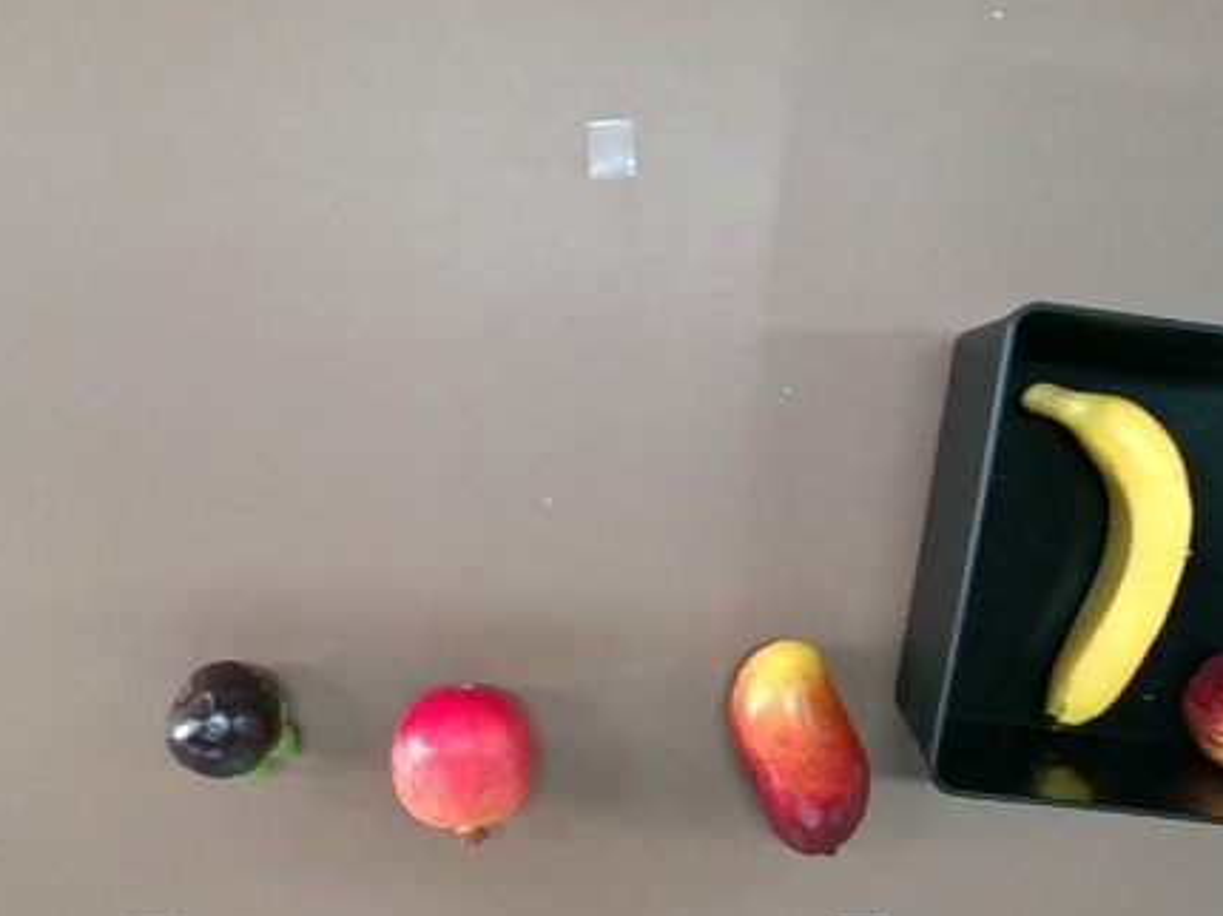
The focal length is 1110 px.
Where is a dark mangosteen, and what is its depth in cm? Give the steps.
Position in the image: (228, 718)
Edge pixels: (177, 758), (274, 683)
Span in the image = √((274 − 177)² + (758 − 683)²) = 123 px
Physical span ≈ 6.3 cm
Depth = focal length × physical span / span in the image = 1110 × 6.3 / 123 = 56.9 cm
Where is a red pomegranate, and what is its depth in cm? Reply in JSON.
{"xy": [459, 758], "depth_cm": 57.5}
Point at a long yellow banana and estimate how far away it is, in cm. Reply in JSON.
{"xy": [1124, 553], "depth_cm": 59.0}
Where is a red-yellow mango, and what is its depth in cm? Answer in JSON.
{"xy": [797, 741], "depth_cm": 58.3}
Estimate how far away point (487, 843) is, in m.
0.655
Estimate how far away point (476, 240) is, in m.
0.592
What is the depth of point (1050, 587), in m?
0.630
